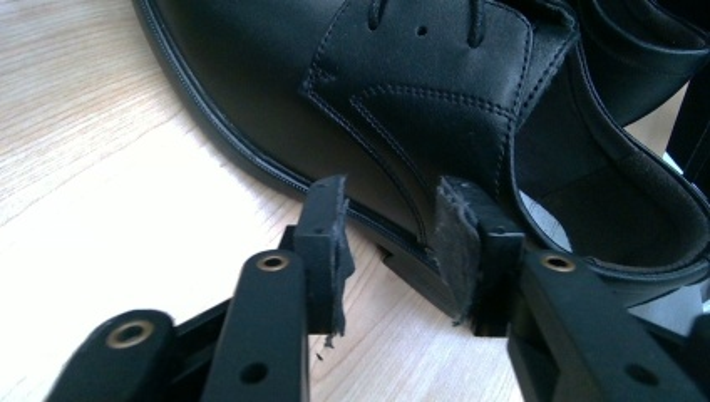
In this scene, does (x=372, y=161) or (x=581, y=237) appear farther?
(x=581, y=237)

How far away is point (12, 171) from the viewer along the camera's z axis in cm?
13.7

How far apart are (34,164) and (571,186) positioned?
0.23 meters

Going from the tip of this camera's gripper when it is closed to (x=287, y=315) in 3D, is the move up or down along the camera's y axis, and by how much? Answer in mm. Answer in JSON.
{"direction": "down", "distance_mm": 17}

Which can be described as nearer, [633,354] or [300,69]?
[633,354]

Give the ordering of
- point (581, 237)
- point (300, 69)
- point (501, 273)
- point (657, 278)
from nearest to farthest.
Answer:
point (501, 273), point (657, 278), point (300, 69), point (581, 237)

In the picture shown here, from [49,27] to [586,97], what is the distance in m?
0.23

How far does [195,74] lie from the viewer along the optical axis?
0.16 metres

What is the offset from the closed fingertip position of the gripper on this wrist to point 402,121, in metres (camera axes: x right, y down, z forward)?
(0.006, -0.028, 0.009)

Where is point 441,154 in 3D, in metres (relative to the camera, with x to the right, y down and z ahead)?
(0.028, -0.015, 0.118)

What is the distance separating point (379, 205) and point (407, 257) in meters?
0.03

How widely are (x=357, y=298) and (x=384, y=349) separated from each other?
0.085 feet

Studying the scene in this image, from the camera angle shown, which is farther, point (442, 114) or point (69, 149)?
point (69, 149)

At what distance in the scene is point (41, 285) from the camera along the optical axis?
12.9 centimetres

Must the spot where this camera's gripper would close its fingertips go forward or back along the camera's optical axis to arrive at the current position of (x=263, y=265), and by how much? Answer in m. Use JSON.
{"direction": "back", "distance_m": 0.039}

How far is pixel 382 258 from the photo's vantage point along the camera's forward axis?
183 mm

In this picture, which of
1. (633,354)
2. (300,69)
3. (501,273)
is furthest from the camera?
(300,69)

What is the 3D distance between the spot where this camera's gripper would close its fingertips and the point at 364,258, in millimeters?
73

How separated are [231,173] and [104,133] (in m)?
0.05

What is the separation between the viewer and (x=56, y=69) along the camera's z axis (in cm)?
15.5

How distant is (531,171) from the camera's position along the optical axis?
184 mm

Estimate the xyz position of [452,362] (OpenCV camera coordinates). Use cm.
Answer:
(4.8, 8.0, 17.8)

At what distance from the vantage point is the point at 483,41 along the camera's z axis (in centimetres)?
11.2

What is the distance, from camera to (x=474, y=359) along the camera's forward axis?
18.4 centimetres

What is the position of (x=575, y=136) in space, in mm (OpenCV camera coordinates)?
(98, -29, 161)

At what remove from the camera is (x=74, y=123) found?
151 millimetres

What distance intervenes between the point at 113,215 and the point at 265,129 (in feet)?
0.23
